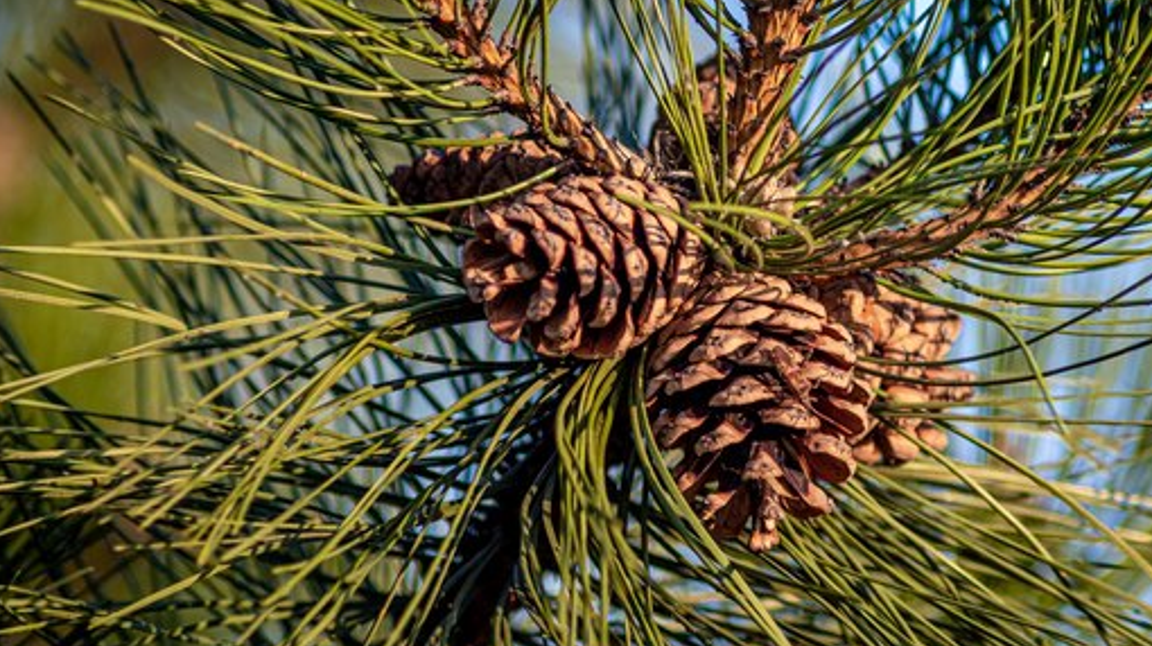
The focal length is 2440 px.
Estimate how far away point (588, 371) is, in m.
0.58
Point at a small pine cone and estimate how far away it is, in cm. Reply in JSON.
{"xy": [757, 405], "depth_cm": 55.8}
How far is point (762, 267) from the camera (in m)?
0.57
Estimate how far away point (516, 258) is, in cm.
55.6
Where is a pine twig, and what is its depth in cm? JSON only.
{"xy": [997, 202], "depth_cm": 56.8}
